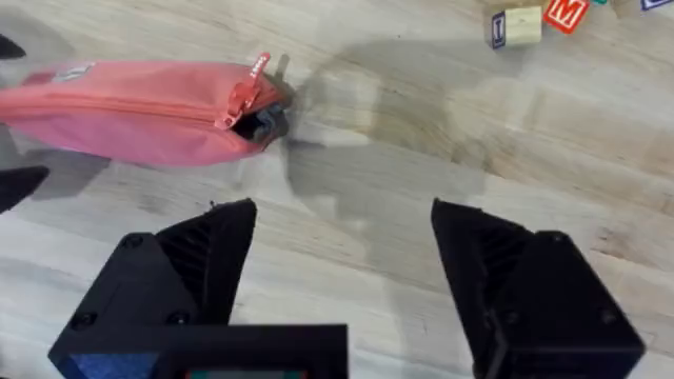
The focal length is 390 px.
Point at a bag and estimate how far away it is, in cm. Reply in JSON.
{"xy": [181, 114], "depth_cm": 28.8}
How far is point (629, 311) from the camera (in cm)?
41.2
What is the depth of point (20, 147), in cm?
37.9
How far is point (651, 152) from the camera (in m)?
0.374
